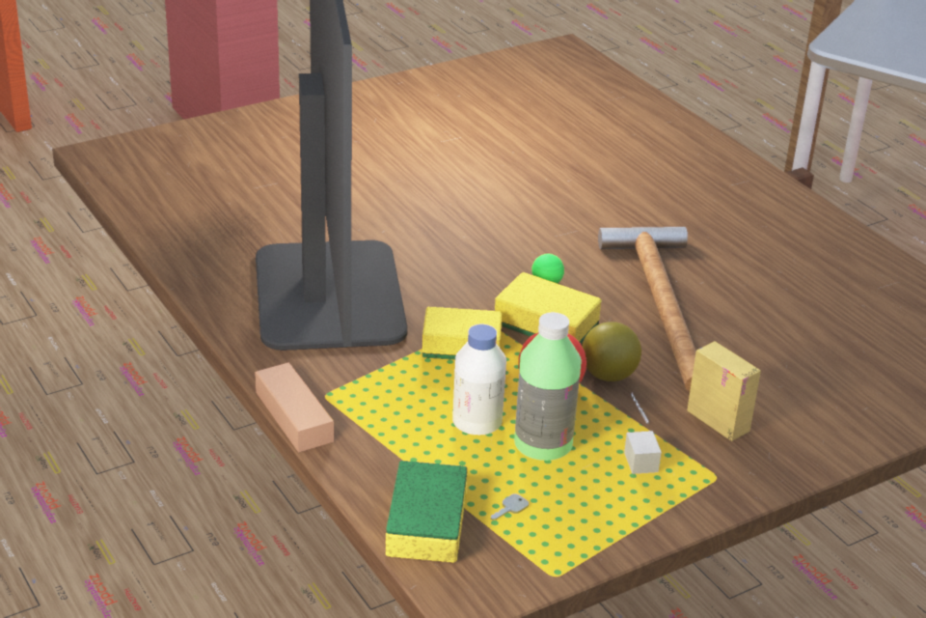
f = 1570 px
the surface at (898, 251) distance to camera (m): 2.02
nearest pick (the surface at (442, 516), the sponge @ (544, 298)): surface at (442, 516)
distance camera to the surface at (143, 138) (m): 2.19
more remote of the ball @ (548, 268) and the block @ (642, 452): ball
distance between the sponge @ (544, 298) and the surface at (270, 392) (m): 0.35
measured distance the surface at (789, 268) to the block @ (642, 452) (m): 0.47
